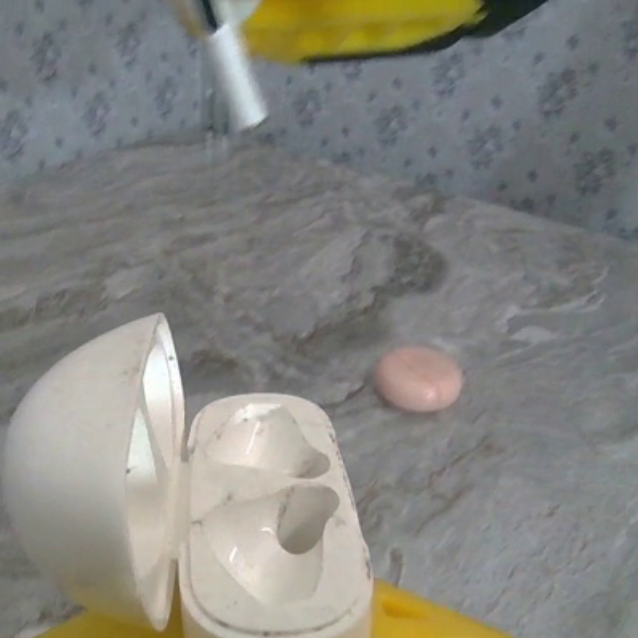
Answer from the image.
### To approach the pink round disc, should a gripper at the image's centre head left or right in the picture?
right

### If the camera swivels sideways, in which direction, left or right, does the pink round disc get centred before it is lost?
right

